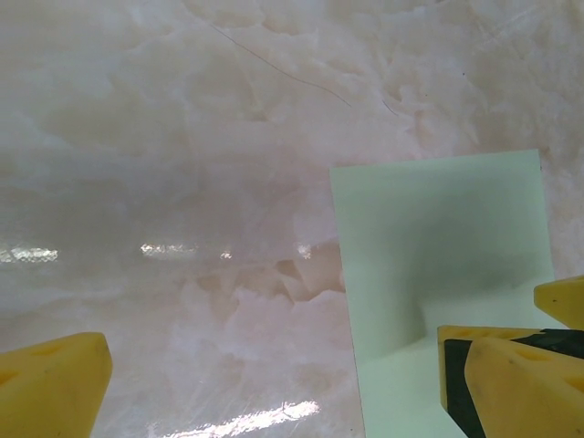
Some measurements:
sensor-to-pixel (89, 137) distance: 13.0 centimeters
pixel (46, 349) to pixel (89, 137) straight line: 8.0 centimeters
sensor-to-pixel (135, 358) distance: 13.6 centimeters
